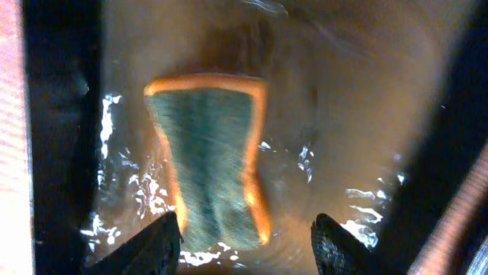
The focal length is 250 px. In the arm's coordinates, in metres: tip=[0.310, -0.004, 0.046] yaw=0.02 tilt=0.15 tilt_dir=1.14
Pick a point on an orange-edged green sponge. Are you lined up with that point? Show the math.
Orange-edged green sponge: at (210, 156)
Spot straight below the gripper: (239, 185)
Gap right in the picture: about -0.014 m
Gap up in the picture: about 0.017 m
Picture right, in the arm's axes = (cos(yaw), sin(yaw)) = (cos(0.02), sin(0.02)) = (1.000, 0.020)
Picture up, in the arm's axes = (-sin(yaw), cos(yaw)) = (-0.020, 1.000)
Move = gap right * picture right + gap up * picture up = -0.014 * (1.000, 0.020) + 0.017 * (-0.020, 1.000) = (-0.014, 0.017) m
New position = tip + move = (0.310, -0.004) + (-0.014, 0.017) = (0.296, 0.013) m
Length of the move = sqrt((-0.014)^2 + 0.017^2) = 0.022 m
Lined up (within 0.02 m)? 0.022 >= 0.02, so no
